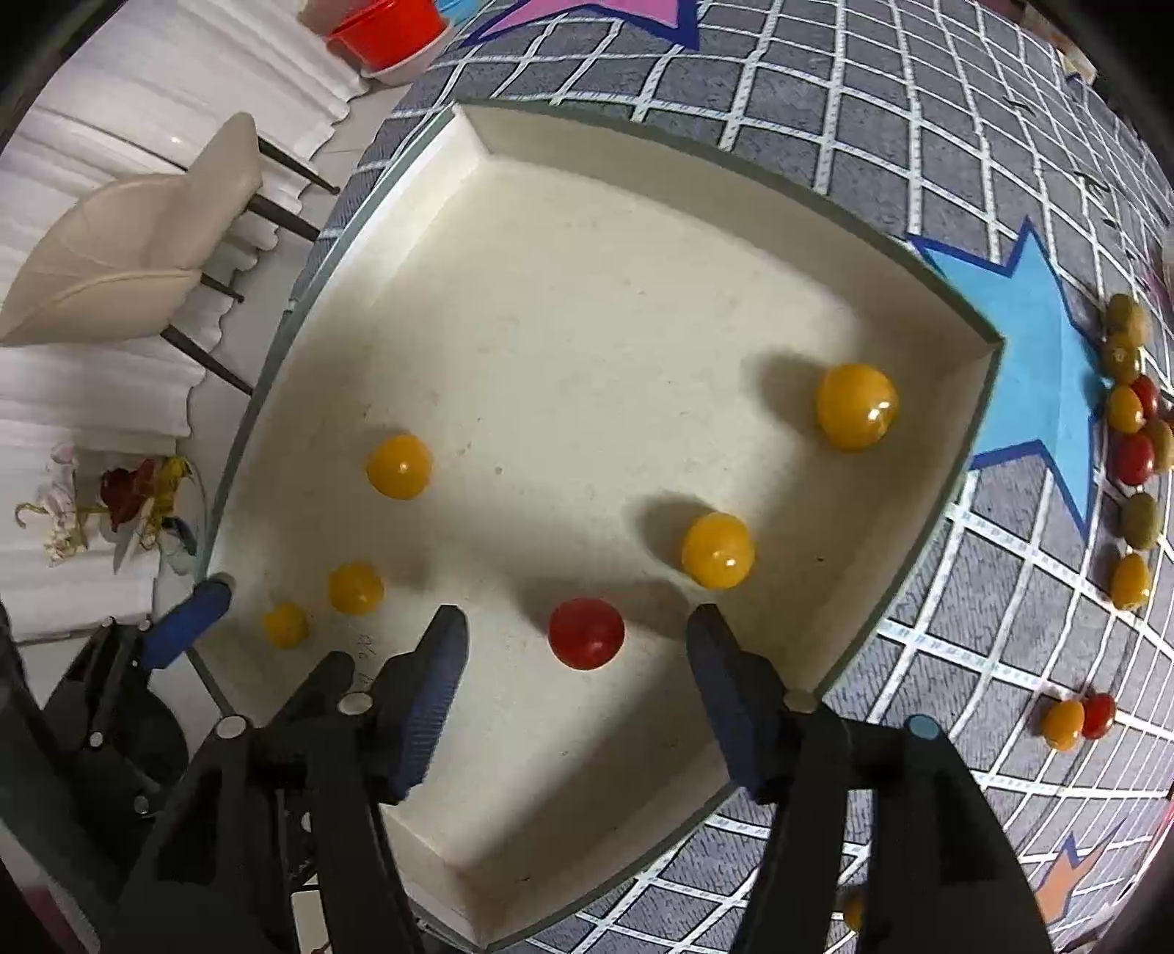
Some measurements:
Q: From this photo, how wide is the red tomato in mm? Tell me briefly.
A: Probably around 22 mm.
Q: what is distance between the cream square tray at (587, 293) and the red tomato at (587, 632)
In mm, please. Tell me briefly.
A: It comes to 109 mm.
Q: Which of these two is further from the camera: the cream square tray, the red tomato? Tell me briefly.
A: The cream square tray lies farther out.
